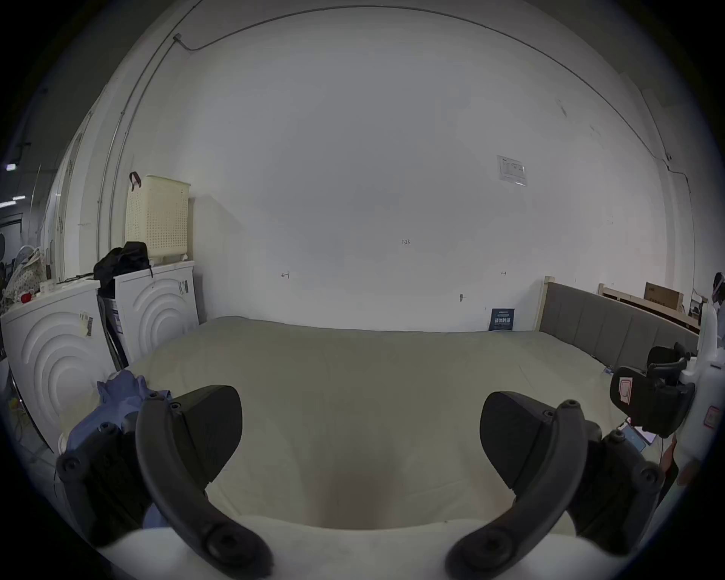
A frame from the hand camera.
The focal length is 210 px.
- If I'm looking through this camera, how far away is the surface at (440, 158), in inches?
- 38.4 inches.
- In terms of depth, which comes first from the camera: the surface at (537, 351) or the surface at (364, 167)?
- The surface at (537, 351).
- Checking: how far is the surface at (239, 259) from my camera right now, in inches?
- 44.2 inches.
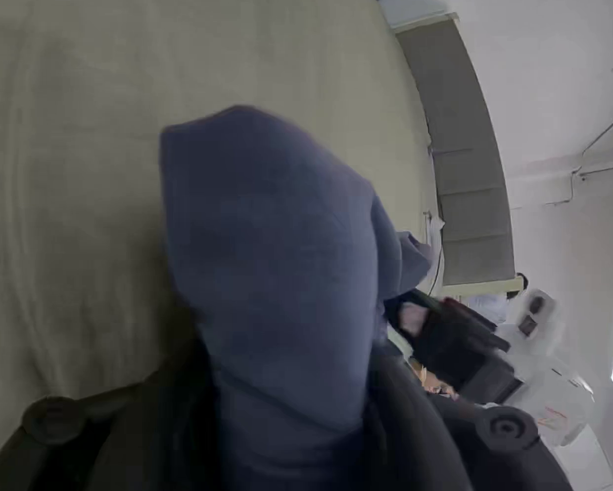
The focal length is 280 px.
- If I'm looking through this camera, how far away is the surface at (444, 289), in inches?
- 37.3 inches.
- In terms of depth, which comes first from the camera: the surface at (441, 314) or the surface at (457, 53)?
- The surface at (441, 314).
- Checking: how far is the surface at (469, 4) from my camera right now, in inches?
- 32.9 inches.
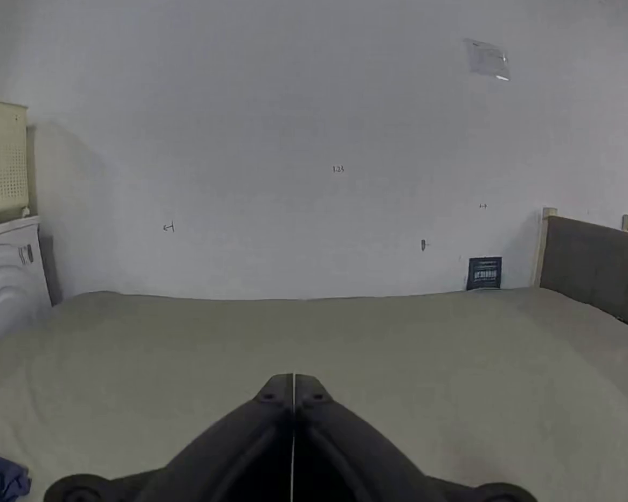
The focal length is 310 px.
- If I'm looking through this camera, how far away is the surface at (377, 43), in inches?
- 38.5 inches.
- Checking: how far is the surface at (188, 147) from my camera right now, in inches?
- 40.0 inches.
